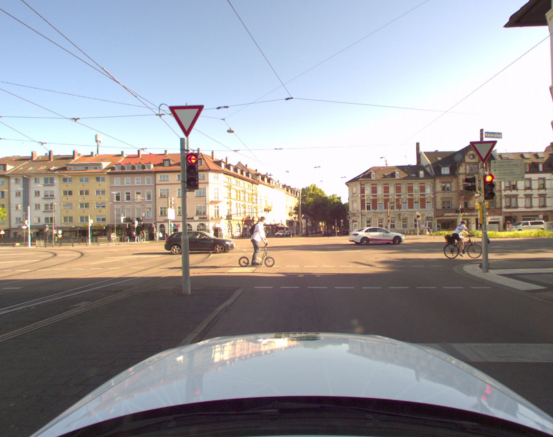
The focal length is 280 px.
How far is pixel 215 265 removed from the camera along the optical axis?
1111 centimetres

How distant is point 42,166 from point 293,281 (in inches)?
3055

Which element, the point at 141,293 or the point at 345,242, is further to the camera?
the point at 345,242

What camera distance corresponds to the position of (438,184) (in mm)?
55440

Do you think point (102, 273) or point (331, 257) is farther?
point (331, 257)

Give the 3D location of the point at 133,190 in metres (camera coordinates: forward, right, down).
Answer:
(60.59, -29.65, -5.66)

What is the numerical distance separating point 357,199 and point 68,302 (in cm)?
5587

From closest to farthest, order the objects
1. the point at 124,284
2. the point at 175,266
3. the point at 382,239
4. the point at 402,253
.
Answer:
the point at 124,284 < the point at 175,266 < the point at 402,253 < the point at 382,239

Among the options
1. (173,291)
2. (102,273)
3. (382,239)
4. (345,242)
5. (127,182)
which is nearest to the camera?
(173,291)

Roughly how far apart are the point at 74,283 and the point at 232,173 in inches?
2237

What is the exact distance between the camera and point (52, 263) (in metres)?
13.9

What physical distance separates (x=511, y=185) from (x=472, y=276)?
63.5 metres

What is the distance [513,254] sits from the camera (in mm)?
13047

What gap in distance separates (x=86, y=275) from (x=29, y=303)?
12.6ft

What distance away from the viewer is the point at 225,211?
61.5 meters

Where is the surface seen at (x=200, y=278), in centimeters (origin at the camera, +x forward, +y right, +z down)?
(830, -221, 175)

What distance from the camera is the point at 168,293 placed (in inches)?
255

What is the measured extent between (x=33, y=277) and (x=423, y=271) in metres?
13.1

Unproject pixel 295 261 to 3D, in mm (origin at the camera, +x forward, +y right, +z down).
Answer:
(12296, 882, 1877)

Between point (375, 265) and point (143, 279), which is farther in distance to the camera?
point (375, 265)

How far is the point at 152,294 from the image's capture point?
21.0 ft

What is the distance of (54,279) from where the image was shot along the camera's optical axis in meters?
8.94

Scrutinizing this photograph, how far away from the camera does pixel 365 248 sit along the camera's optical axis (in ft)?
59.1
